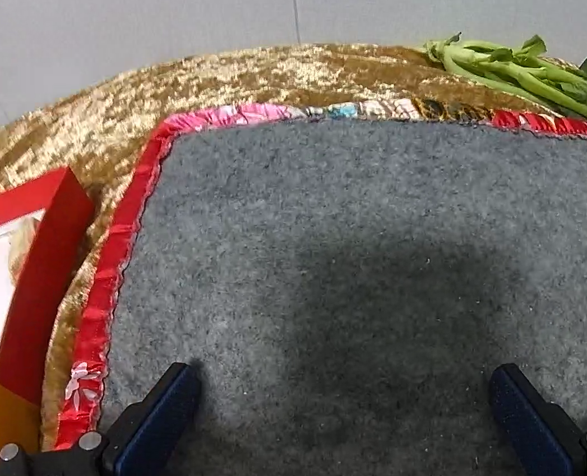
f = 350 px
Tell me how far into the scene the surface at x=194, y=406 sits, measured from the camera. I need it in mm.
93mm

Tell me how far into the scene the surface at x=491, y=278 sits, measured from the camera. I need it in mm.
106mm

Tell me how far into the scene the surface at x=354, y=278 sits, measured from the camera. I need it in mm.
113mm

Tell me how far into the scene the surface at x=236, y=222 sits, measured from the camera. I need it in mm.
132mm

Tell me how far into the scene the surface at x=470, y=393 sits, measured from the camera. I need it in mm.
86mm

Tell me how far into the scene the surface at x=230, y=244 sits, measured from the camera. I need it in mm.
126mm

